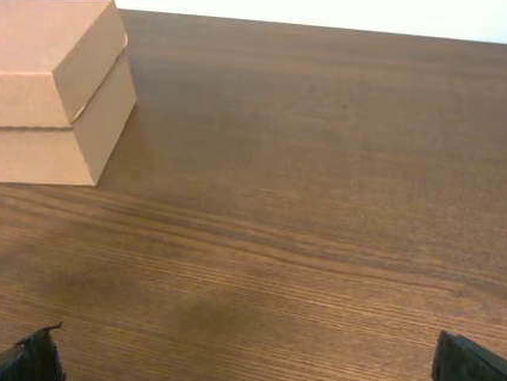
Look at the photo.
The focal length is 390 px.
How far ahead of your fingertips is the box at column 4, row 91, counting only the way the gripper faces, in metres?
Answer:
0.196 metres along the approach axis.
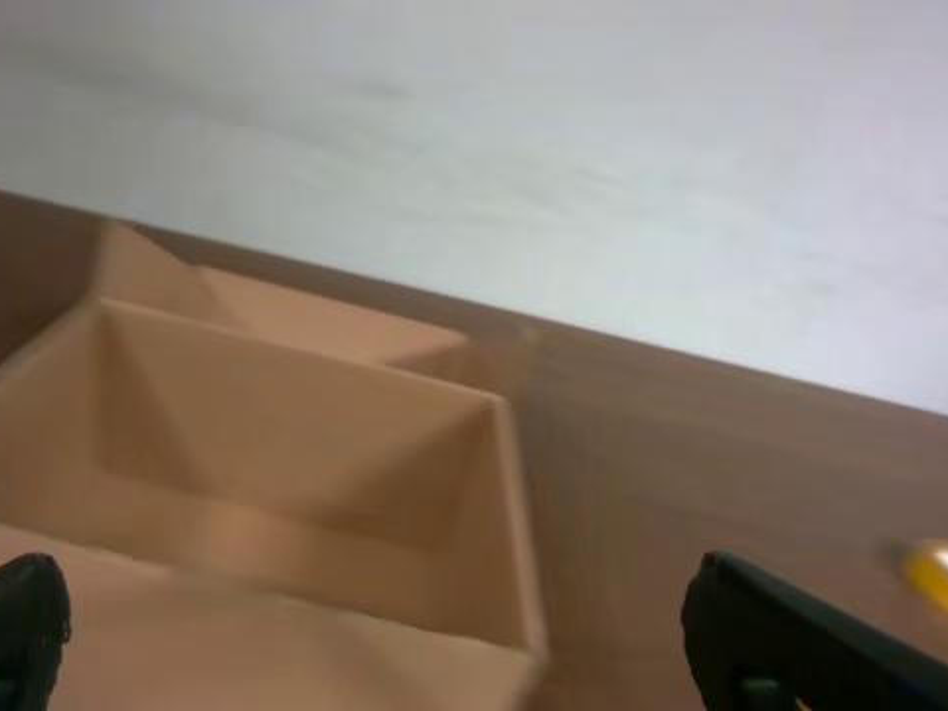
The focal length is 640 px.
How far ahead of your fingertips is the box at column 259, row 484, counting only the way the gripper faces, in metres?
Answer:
0.192 metres along the approach axis.
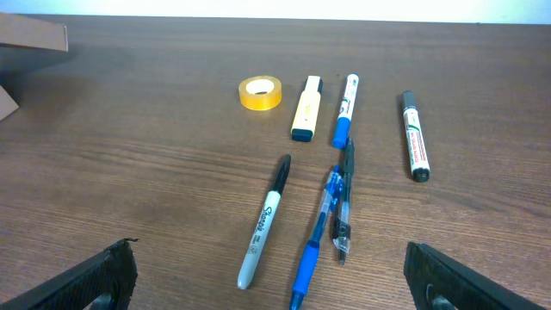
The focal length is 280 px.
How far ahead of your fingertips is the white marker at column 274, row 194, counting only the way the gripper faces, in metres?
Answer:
0.147 metres along the approach axis.
